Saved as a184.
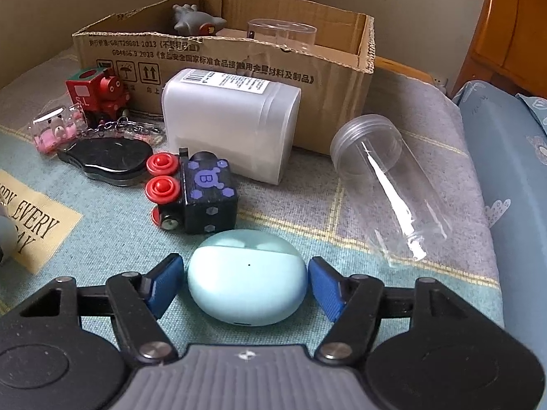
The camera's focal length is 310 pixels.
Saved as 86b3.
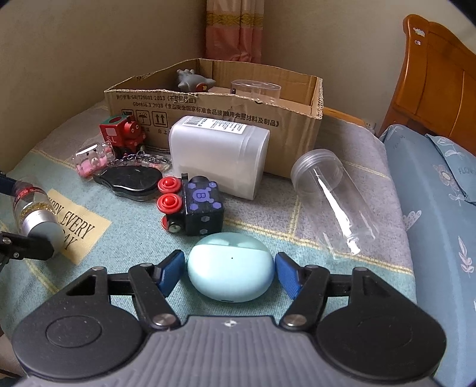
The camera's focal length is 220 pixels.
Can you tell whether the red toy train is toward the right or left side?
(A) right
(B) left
B
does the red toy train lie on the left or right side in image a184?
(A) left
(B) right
A
